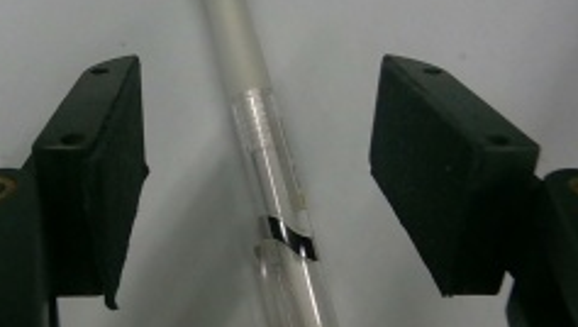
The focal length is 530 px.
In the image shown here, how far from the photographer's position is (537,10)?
0.169 metres

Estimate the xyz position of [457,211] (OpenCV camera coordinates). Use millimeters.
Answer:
(25, 7, 83)

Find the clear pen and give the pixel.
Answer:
(269,184)

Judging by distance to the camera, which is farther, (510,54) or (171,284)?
(510,54)

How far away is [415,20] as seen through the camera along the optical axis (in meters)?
0.159

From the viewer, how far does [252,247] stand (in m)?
0.133

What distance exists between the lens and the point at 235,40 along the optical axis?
142mm

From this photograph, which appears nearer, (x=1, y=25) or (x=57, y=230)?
(x=57, y=230)

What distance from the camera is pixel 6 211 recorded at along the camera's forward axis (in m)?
0.065

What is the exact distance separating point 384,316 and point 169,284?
5.3cm

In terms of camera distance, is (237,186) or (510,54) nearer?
(237,186)

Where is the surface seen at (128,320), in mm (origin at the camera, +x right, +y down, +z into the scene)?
(-38, 37, 123)

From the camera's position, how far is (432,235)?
0.091m

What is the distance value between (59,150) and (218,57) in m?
0.079

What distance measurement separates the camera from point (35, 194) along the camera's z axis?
0.225ft

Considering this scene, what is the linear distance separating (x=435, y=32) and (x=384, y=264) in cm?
7.0

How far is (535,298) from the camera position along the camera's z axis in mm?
78

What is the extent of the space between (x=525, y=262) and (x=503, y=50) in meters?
0.100
